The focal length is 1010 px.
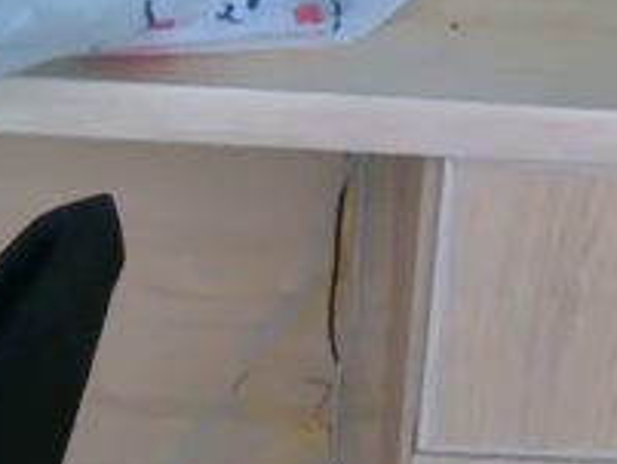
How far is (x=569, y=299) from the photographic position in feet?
1.083

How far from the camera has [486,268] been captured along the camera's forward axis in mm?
325

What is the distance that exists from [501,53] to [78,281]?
222mm

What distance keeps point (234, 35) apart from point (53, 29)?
5.7 cm

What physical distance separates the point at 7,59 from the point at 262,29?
0.078 meters

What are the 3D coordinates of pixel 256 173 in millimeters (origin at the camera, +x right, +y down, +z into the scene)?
(-41, -47, 854)

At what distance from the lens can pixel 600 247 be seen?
0.316 metres

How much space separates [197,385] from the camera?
1013 millimetres

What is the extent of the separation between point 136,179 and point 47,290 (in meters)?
0.773

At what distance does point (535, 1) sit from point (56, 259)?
269mm

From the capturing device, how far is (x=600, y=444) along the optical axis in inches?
14.57

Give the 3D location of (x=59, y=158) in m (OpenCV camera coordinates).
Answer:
(-0.204, -0.060, 0.876)

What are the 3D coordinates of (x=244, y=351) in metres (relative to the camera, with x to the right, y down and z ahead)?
(-0.059, 0.116, 0.976)

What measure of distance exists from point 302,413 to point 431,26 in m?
0.731

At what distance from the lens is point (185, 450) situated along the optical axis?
1072 millimetres

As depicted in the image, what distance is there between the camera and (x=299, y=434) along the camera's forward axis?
1.035m

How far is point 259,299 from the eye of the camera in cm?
93.6

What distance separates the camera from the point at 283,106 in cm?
29.2
